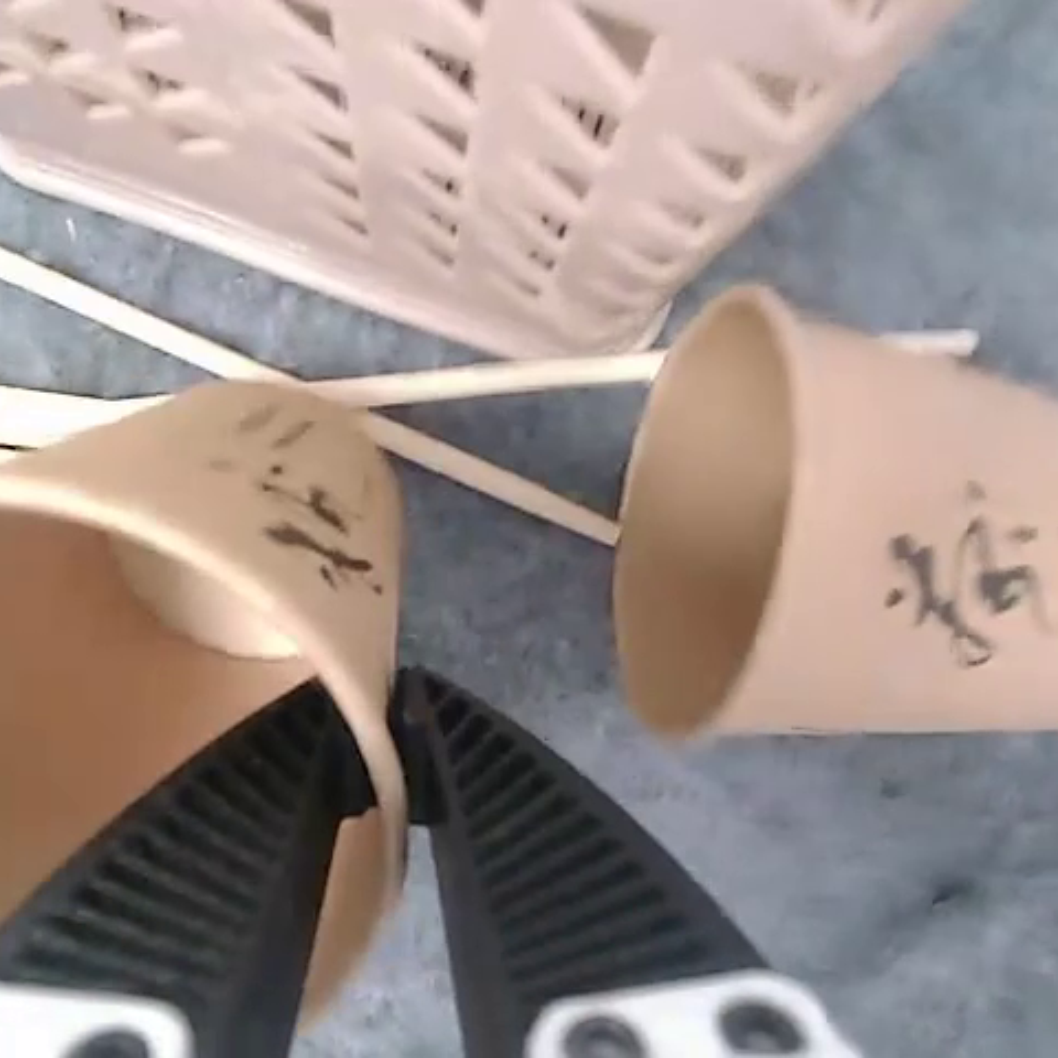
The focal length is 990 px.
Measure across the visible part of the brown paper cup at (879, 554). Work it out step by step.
True size ≈ 5.9 cm
Edge pixels: (879, 344), (879, 730)
Size in pixels = 730 − 344 = 386 px
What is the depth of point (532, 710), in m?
0.201
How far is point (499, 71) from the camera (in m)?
0.105
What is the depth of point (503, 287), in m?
0.175
